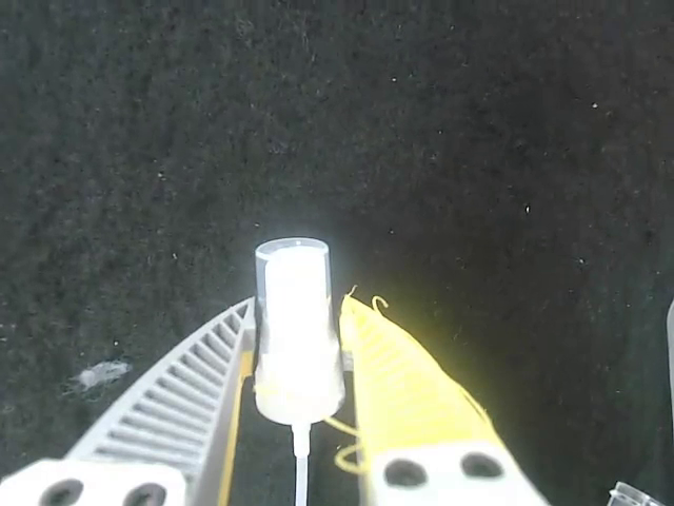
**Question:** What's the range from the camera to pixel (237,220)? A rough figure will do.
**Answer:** Roughly 15 centimetres.

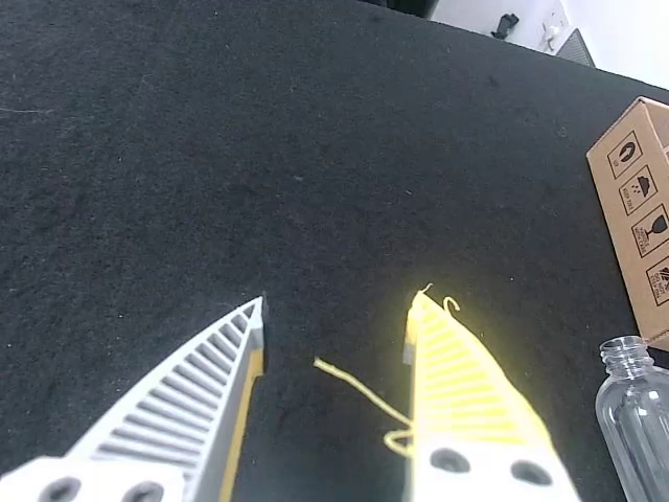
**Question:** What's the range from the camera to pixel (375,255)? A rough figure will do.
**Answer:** Roughly 24 centimetres.

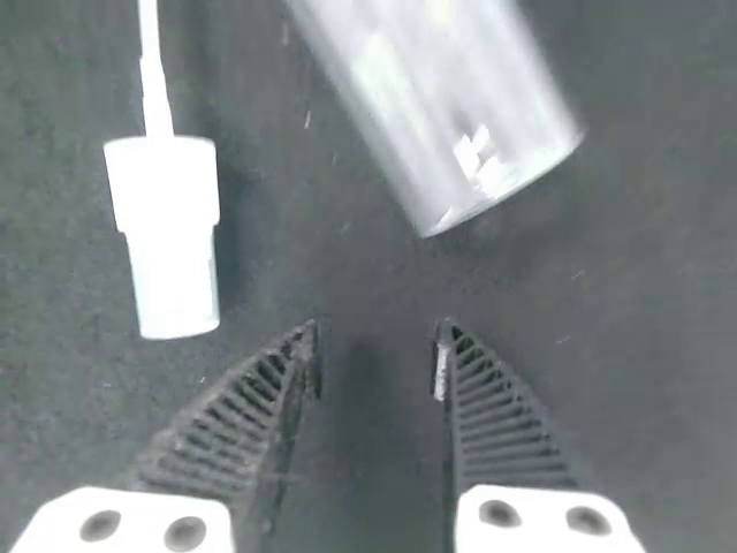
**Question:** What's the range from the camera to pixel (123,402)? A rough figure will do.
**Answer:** Roughly 12 centimetres.

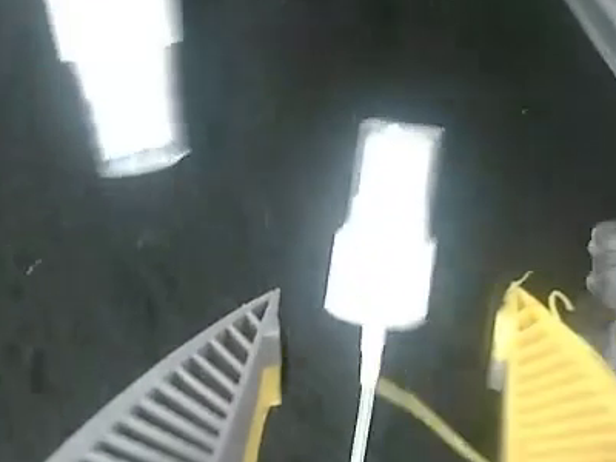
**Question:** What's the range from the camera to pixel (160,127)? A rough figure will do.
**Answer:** Roughly 16 centimetres.

